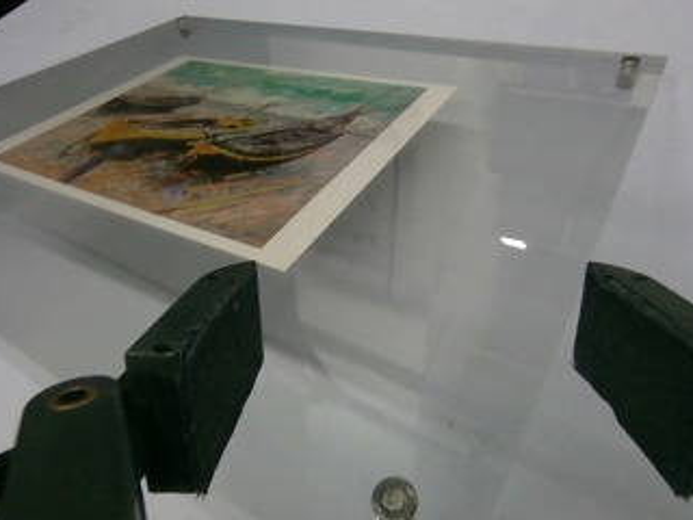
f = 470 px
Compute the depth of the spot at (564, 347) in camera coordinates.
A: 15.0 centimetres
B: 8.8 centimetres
A
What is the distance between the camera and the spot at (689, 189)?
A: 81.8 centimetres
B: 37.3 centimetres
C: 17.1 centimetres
C
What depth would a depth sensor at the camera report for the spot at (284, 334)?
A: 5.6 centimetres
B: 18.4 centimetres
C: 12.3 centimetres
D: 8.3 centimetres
B
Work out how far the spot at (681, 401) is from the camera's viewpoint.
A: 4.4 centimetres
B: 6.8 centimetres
B
